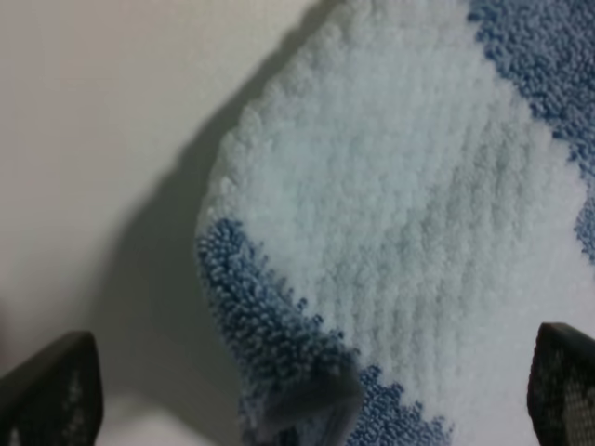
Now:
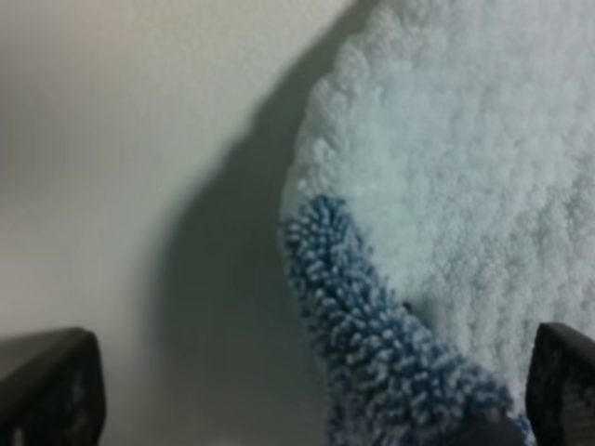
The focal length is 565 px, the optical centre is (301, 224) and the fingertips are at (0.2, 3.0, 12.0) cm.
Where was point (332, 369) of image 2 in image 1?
[228, 342]
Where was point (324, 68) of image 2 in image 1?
[232, 122]
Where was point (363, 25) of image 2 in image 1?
[260, 93]
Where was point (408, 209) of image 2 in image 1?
[300, 227]
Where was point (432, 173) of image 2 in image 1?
[317, 200]
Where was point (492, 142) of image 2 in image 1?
[360, 177]
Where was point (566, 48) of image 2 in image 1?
[413, 109]
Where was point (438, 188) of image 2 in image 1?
[322, 211]
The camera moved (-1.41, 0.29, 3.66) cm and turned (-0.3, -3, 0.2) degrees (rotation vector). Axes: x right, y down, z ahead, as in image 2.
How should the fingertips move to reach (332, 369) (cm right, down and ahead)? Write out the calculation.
In image 1: (228, 342)
Lens distortion: small
Without the rotation = (228, 342) rotated by (0.3, 3, -0.2) degrees = (258, 338)
Shift in x = 258 - 332 = -74 px
Pixels from centre = 258 - 301 = -43 px
Depth = (focal length × move right - pixels from centre × move ahead) / shift = (565 × (-1.41) - (-43) × 3.66) / (-74) = (-796.65 - (-157.38)) / (-74) = -639.27 / (-74) = 8.6 cm
Right of the camera = (x - centre x) × depth / focal length = (332 - 301) × 8.6 / 565 = 0.5 cm
Down from the camera = (y - centre y) × depth / focal length = (369 - 224) × 8.6 / 565 = 2.2 cm
From the fingertips = (right, down, depth) - fingertips = (0.5, 2.2, 8.6) - (0.2, 3.0, 12.0) = (0.3, -0.8, -3.4) cm
Would the fingertips close on that exact spot? no
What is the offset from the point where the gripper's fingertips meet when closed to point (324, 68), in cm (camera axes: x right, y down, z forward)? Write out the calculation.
In image 1: (232, 122)
Lens distortion: small
Without the rotation = (232, 122) rotated by (0.3, 3, -0.2) degrees = (261, 120)
Shift in x = 261 - 324 = -63 px
Pixels from centre = 261 - 301 = -40 px
Depth = (focal length × move right - pixels from centre × move ahead) / shift = (565 × (-1.41) - (-40) × 3.66) / (-63) = (-796.65 - (-146.4)) / (-63) = -650.25 / (-63) = 10.3 cm
Right of the camera = (x - centre x) × depth / focal length = (324 - 301) × 10.3 / 565 = 0.4 cm
Down from the camera = (y - centre y) × depth / focal length = (68 - 224) × 10.3 / 565 = -2.8 cm
From the fingertips = (right, down, depth) - fingertips = (0.4, -2.8, 10.3) - (0.2, 3.0, 12.0) = (0.2, -5.8, -1.7) cm
Would the fingertips close on that exact spot? no
